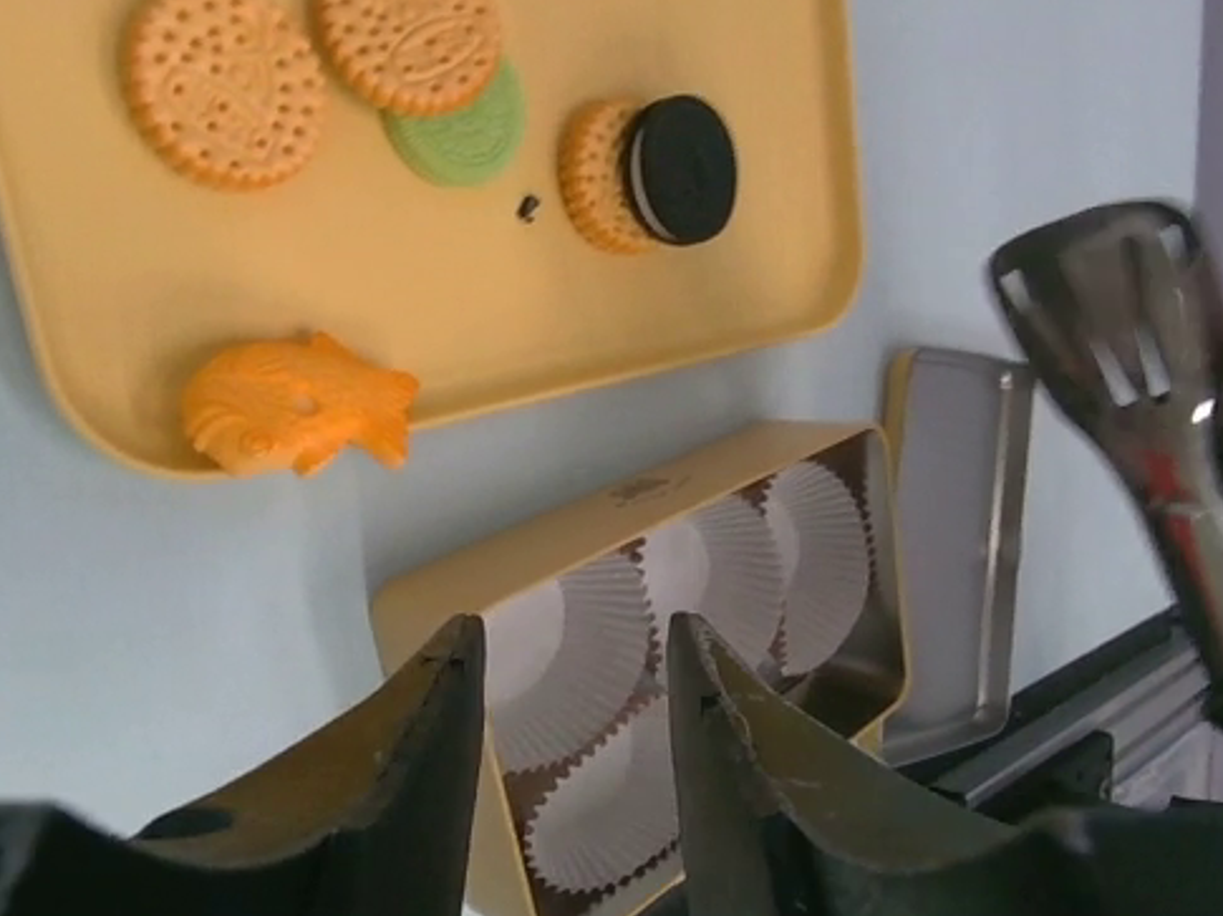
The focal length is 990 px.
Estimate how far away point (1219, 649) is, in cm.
27.9
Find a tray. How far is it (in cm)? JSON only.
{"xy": [147, 268], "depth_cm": 23.3}
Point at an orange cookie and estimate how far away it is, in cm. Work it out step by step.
Position in the image: (225, 74)
Edges: (127, 85), (324, 85)
Apparent size = 324 − 127 = 197 px
Actual size ≈ 4.7 cm
Depth = focal length × actual size ÷ apparent size = 990 × 4.7 ÷ 197 = 23.6 cm
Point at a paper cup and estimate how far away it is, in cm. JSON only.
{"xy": [606, 823], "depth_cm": 31.2}
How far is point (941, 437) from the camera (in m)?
0.475
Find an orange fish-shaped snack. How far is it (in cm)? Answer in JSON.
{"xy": [276, 407], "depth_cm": 23.4}
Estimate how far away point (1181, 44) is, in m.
0.613
